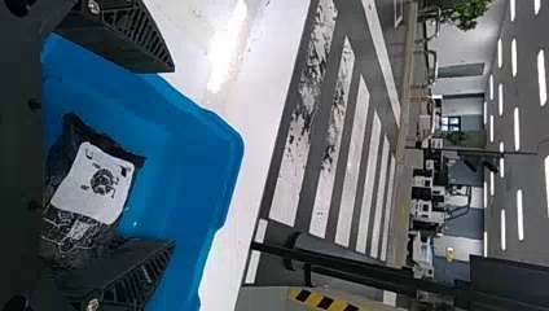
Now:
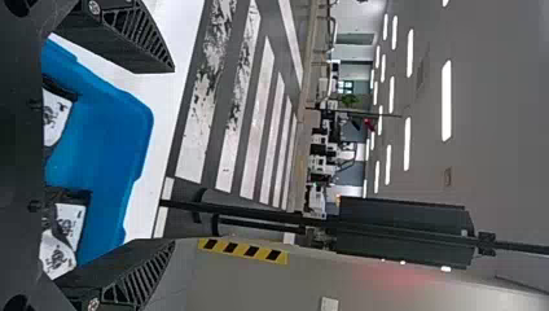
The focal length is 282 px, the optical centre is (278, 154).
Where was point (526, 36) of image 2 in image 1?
out of view
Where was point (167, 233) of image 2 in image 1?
[259, 279]
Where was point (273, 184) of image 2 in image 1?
[371, 231]
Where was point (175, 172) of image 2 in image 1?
[269, 214]
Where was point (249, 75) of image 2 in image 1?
[344, 115]
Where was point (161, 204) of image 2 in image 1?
[253, 247]
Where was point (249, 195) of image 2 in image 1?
[344, 242]
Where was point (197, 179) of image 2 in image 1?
[290, 222]
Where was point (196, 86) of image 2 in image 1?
[291, 126]
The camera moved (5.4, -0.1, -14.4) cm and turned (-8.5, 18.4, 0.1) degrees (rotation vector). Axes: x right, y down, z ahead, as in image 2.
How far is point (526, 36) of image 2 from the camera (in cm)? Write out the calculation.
In image 1: out of view, so can't triangulate
Estimated depth ≈ 262.4 cm
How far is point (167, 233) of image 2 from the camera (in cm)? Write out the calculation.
In image 1: (259, 279)
Lens distortion: small
Corrected for the turn = (259, 279) rotated by (8.5, -18.4, -0.1) degrees = (166, 239)
Disparity in y = 239 − 233 = 6 px, too small to triangulate
Estimated depth ≈ 201.0 cm
